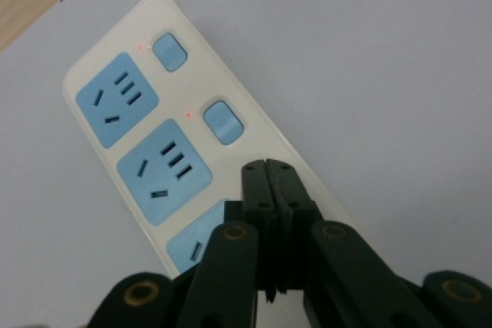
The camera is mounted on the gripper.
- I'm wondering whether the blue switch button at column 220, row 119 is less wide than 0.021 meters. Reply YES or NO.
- YES
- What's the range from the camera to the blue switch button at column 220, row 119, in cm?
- 12.1 centimeters
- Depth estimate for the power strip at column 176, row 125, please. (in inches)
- 4.9 inches
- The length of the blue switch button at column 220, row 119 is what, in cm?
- 1.8 centimeters
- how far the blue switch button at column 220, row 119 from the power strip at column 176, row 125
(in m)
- 0.019 meters
